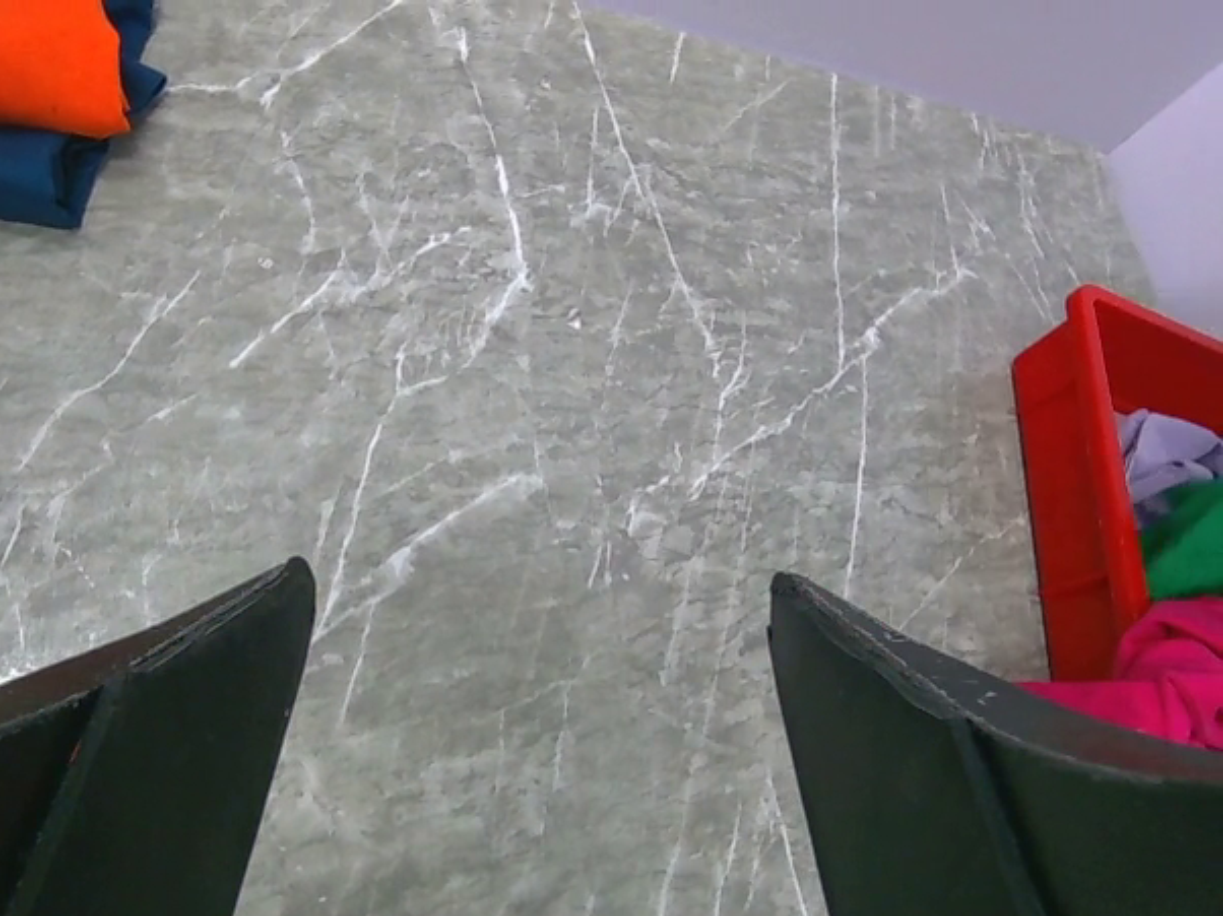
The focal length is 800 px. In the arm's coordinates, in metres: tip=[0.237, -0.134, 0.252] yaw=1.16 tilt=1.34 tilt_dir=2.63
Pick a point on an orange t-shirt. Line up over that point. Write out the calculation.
Orange t-shirt: pixel (7, 61)
Spot straight below the gripper: (355, 742)
Error right in the picture ≈ -0.196 m
Error up in the picture ≈ 0.274 m
Picture right, in the arm's axes = (cos(yaw), sin(yaw)) = (cos(1.16), sin(1.16)) = (0.399, 0.917)
Picture up, in the arm's axes = (-sin(yaw), cos(yaw)) = (-0.917, 0.399)
Move = error right × picture right + error up × picture up = -0.196 × (0.399, 0.917) + 0.274 × (-0.917, 0.399) = (-0.329, -0.070) m
Goal = tip + move = (0.237, -0.134) + (-0.329, -0.070) = (-0.092, -0.204) m
Length of the move = √((-0.329)² + (-0.070)²) = 0.336 m
Lined up to begin with (within 0.02 m)? 0.336 ≥ 0.02, so no
